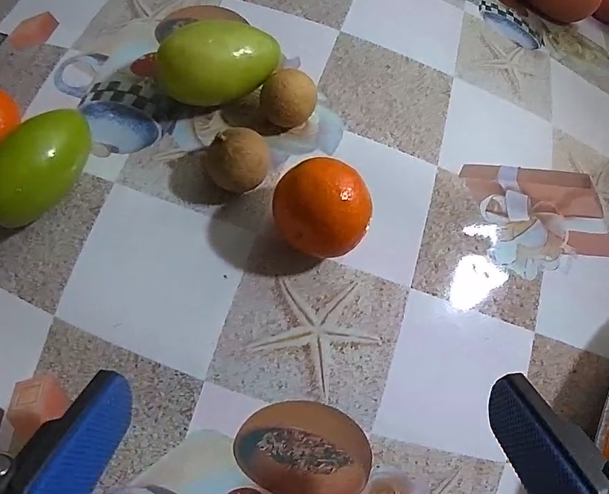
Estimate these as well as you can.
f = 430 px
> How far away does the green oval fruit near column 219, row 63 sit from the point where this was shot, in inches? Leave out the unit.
6.4
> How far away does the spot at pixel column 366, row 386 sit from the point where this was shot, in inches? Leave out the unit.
6.5
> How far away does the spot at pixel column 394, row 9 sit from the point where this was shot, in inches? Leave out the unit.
8.9
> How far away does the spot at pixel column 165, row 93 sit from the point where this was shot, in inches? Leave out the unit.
7.5
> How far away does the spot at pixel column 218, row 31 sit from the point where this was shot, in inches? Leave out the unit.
6.5
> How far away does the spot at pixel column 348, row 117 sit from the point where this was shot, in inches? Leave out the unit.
7.9
